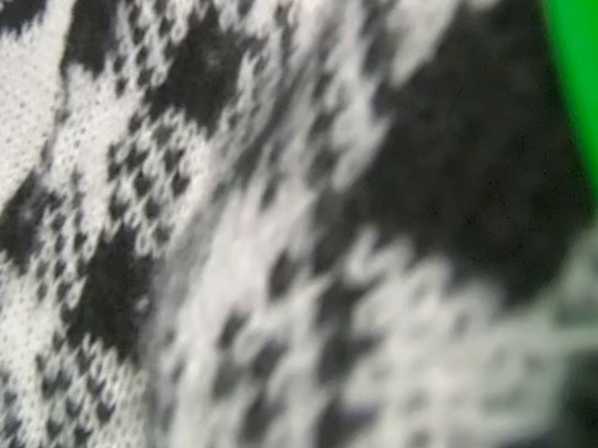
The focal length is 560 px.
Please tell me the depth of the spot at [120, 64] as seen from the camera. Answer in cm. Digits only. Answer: 10.9
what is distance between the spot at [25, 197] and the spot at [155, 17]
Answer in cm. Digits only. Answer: 4.8
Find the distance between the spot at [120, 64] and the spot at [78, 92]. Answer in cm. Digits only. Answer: 1.2
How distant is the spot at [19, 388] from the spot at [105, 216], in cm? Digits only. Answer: 3.7
